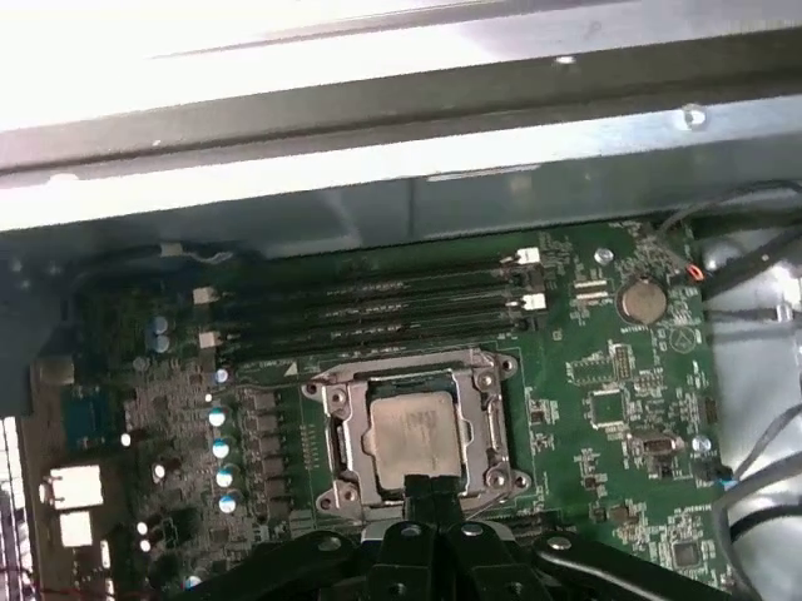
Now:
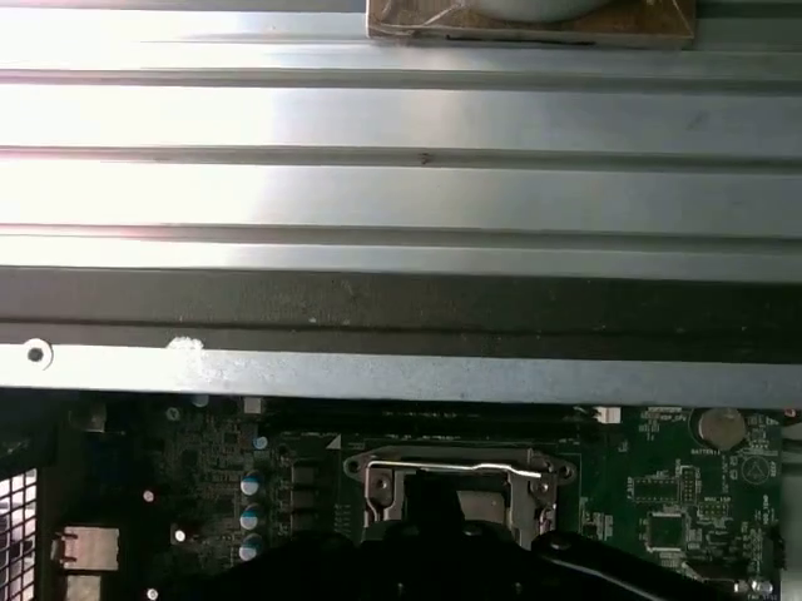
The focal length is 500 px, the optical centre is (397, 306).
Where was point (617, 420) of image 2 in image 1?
[542, 304]
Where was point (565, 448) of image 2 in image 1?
[505, 344]
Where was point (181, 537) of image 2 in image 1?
[161, 473]
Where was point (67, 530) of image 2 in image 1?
[52, 473]
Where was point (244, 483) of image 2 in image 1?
[212, 416]
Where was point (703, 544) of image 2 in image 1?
[643, 414]
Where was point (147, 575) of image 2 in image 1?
[136, 512]
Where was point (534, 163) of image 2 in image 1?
hidden
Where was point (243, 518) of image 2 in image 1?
[215, 447]
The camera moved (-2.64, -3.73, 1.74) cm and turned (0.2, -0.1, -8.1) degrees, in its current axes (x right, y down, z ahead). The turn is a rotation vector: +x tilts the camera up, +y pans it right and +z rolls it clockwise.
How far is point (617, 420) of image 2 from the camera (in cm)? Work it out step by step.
Same point in image 1: (542, 304)
Lens distortion: small
Corrected for the turn = (542, 304) rotated by (-0.2, 0.1, 8.1) degrees = (542, 326)
Shift in y = 326 - 420 = -94 px
Pixels from centre = 326 - 306 = 20 px
Depth = (focal length × move down - pixels from centre × move ahead) / shift = (500 × (-3.73) - 20 × 1.74) / (-94) = (-1865 - 34.8) / (-94) = -1899.8 / (-94) = 20.2 cm
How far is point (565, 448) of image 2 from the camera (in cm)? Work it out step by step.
Same point in image 1: (505, 344)
Lens distortion: small
Corrected for the turn = (505, 344) rotated by (-0.2, 0.1, 8.1) degrees = (499, 361)
Shift in y = 361 - 448 = -87 px
Pixels from centre = 361 - 306 = 55 px
Depth = (focal length × move down - pixels from centre × move ahead) / shift = (500 × (-3.73) - 55 × 1.74) / (-87) = (-1865 - 95.7) / (-87) = -1960.7 / (-87) = 22.5 cm
